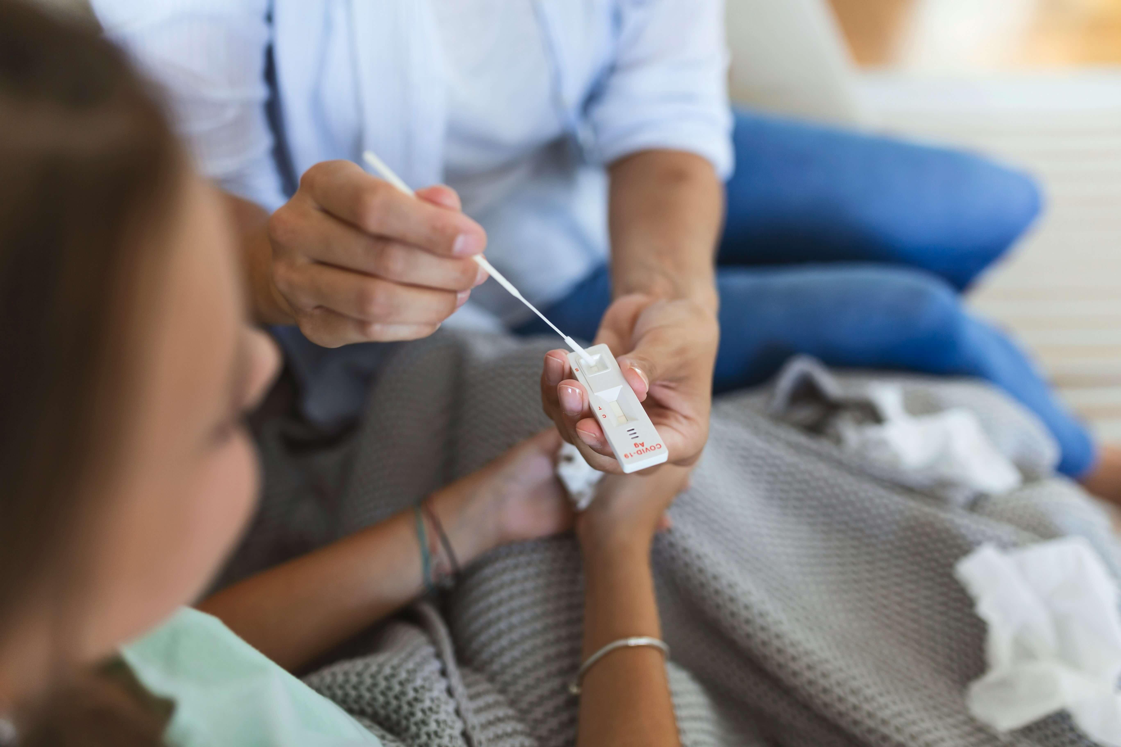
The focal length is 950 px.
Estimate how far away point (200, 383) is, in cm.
31.5
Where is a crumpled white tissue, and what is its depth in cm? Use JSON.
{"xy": [929, 445], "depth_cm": 62.9}
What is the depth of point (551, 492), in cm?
54.5
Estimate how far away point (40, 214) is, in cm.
27.9
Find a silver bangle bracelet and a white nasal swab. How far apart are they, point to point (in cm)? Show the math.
Silver bangle bracelet: at (613, 647), depth: about 47.3 cm
White nasal swab: at (477, 258), depth: about 41.7 cm
Offset across the image: about 19.8 cm
Depth offset = 47.3 - 41.7 = 5.6 cm
Distance = sqrt(offset across the image^2 + depth offset^2) = sqrt(19.8^2 + 5.6^2) = 20.6 cm
